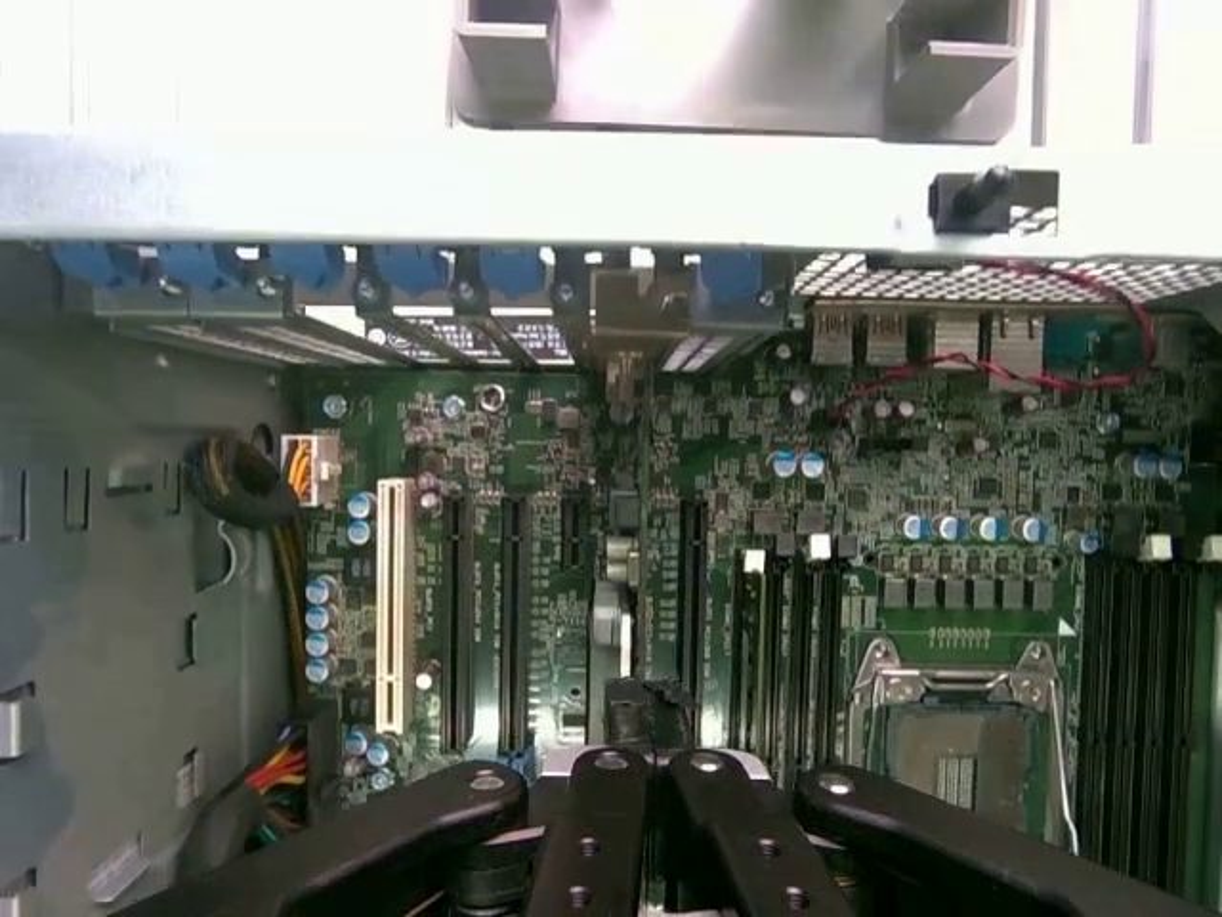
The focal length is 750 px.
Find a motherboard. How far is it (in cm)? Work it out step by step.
Position in the image: (871, 574)
Opposite edges: (309, 553), (1209, 608)
Size in pixels = sqrt((1209 - 309)^2 + (608 - 553)^2) = 902 px
Actual size: about 31.6 cm
Distance from the camera = focal length * actual size / size in pixels = 750 * 31.6 / 902 = 26.3 cm
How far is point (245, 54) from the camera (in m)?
0.277
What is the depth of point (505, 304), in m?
0.154
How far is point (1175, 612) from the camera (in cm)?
26.0
